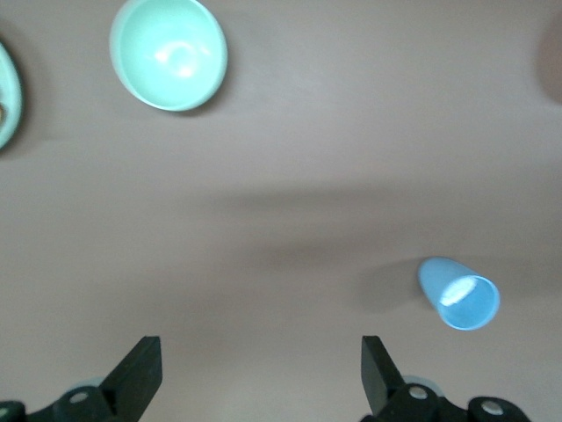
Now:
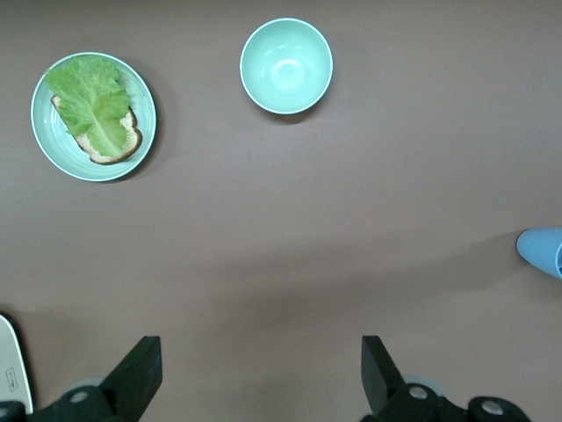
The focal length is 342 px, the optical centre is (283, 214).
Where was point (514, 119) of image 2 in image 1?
[434, 138]
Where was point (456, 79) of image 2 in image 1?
[376, 85]
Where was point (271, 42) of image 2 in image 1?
[158, 17]
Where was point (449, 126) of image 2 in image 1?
[363, 138]
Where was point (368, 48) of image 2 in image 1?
[279, 36]
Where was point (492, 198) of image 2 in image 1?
[400, 221]
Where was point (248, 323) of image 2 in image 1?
[133, 324]
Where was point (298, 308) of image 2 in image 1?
[185, 314]
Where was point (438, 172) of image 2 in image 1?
[346, 188]
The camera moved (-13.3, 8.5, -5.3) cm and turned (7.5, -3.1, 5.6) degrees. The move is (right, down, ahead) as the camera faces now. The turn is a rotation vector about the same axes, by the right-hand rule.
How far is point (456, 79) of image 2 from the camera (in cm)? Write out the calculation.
In image 1: (376, 85)
Lens distortion: small
Corrected for the turn = (376, 85) rotated by (-7.5, 3.1, -5.6) degrees = (381, 123)
Parallax in x = 381 - 456 = -75 px
Pixels from centre = 381 - 283 = 98 px
Depth = (focal length · move right - pixels from centre · move ahead) / parallax = (342 · (-13.3) - 98 · (-5.3)) / (-75) = (-4548.6 - (-519.4)) / (-75) = -4029.2 / (-75) = 53.7 cm
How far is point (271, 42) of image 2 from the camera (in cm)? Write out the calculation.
In image 1: (158, 17)
Lens distortion: small
Corrected for the turn = (158, 17) rotated by (-7.5, 3.1, -5.6) degrees = (170, 87)
Parallax in x = 170 - 271 = -101 px
Pixels from centre = 170 - 283 = -113 px
Depth = (focal length · move right - pixels from centre · move ahead) / parallax = (342 · (-13.3) - (-113) · (-5.3)) / (-101) = (-4548.6 - 598.9) / (-101) = -5147.5 / (-101) = 51.0 cm
